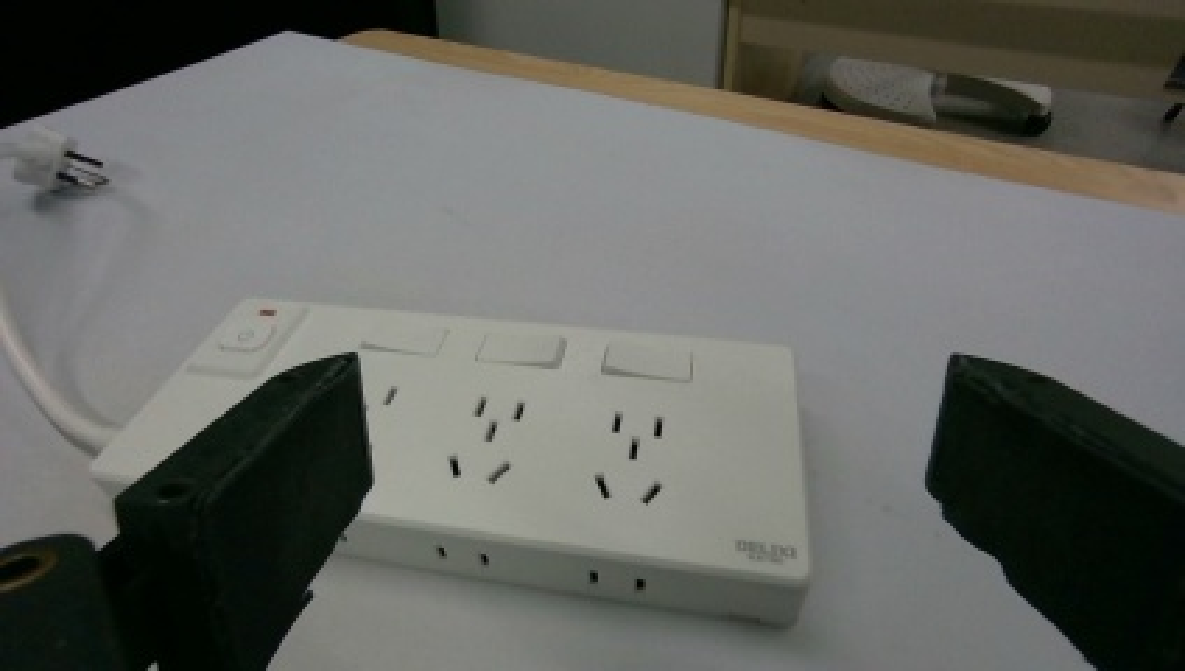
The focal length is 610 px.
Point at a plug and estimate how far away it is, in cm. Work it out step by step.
Pixel: (46, 169)
Opposite edges: (53, 189), (70, 138)
Size in pixels = √((70 - 53)² + (189 - 138)²) = 54 px
Physical size ≈ 3.1 cm
Depth = focal length × physical size / size in pixels = 610 × 3.1 / 54 = 35.0 cm
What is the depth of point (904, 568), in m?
0.17
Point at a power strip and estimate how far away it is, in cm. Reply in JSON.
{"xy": [585, 454], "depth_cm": 17.8}
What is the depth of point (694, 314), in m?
0.26
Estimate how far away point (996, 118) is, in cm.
163.3
